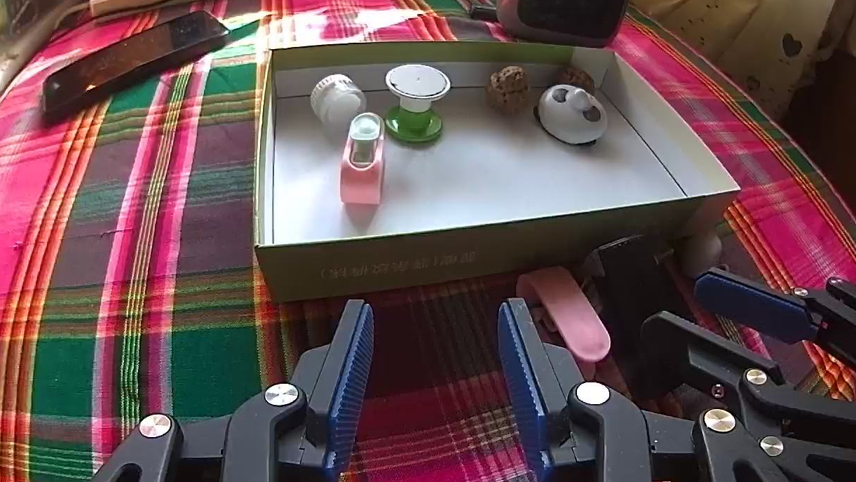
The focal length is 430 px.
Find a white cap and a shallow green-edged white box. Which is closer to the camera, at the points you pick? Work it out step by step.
White cap: pixel (335, 95), depth ≈ 21.6 cm
Shallow green-edged white box: pixel (483, 261), depth ≈ 16.9 cm
Comparison: 16.9 < 21.6
Closer to the camera: shallow green-edged white box
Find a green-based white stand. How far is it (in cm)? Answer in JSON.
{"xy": [414, 99], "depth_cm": 21.2}
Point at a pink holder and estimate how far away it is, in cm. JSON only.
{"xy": [363, 162], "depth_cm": 19.6}
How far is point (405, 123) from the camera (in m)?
0.234
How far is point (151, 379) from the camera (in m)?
0.129
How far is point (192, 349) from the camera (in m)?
0.142
